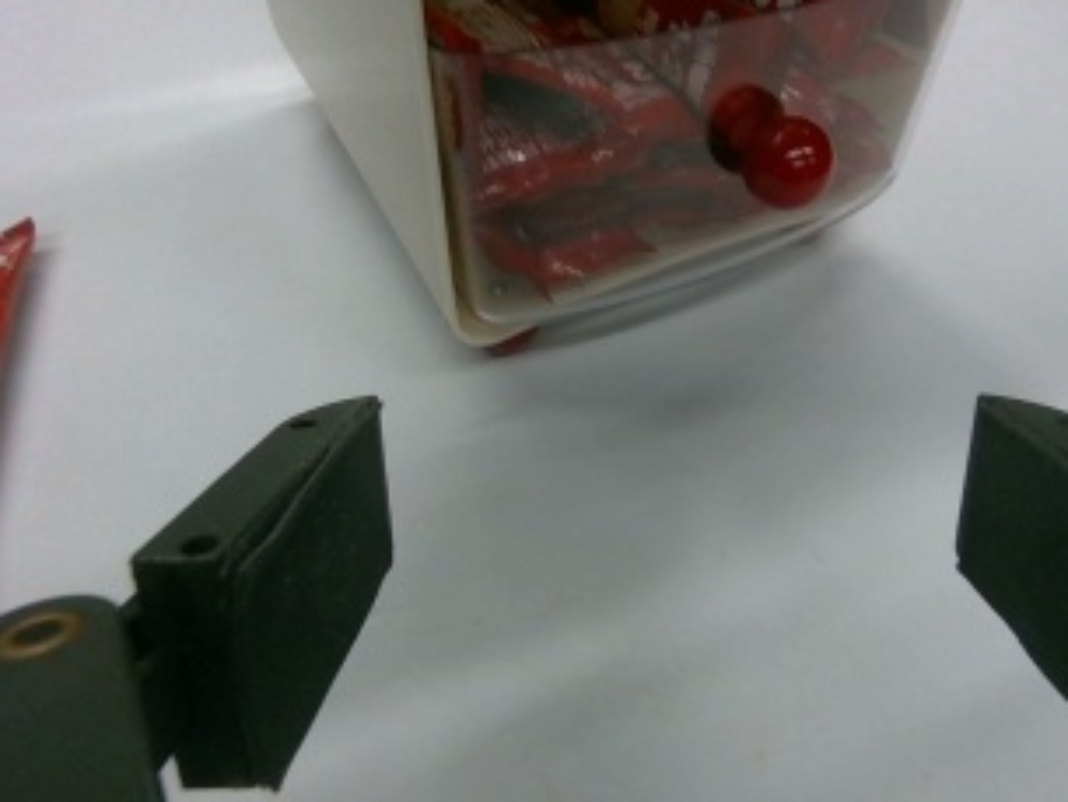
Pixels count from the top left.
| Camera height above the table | 13.7 cm. |
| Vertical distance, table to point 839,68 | 6.1 cm. |
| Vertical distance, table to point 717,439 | 0.0 cm. |
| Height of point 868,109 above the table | 4.9 cm. |
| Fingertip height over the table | 4.7 cm. |
